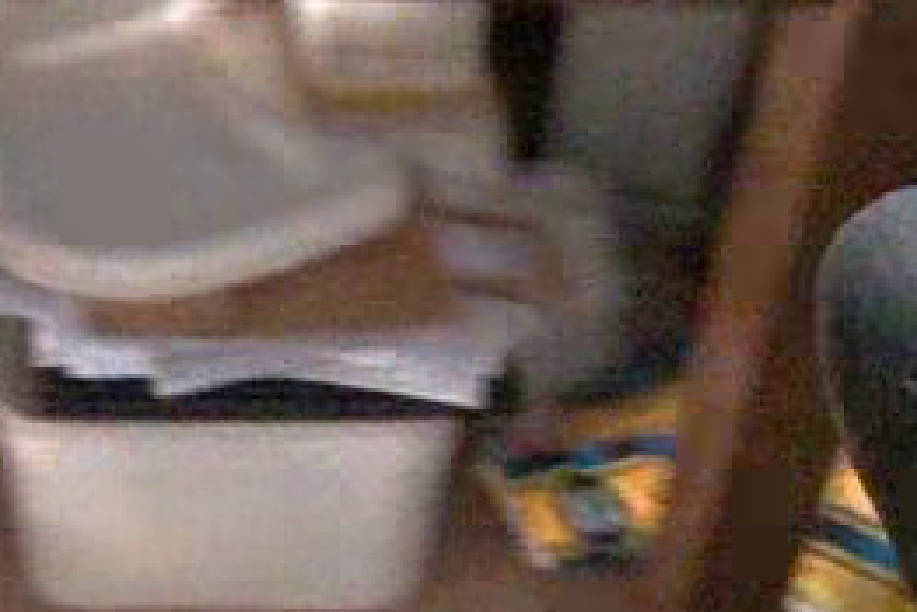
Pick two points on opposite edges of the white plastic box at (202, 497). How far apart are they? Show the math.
Real span ~ 31.9 cm
Endpoints: (0, 457), (433, 543)
Span in the image = sqrt((433 - 0)**2 + (543 - 457)**2) = 441 px
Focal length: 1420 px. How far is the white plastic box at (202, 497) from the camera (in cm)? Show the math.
Depth = focal length * real span / span in the image = 1420 * 31.9 / 441 = 102.7 cm
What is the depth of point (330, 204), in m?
1.006
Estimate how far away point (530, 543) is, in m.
1.083
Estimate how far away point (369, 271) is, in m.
0.997
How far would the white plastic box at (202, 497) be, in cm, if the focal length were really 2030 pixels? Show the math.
Depth = focal length * real span / span in the image = 2030 * 31.9 / 441 = 146.8 cm
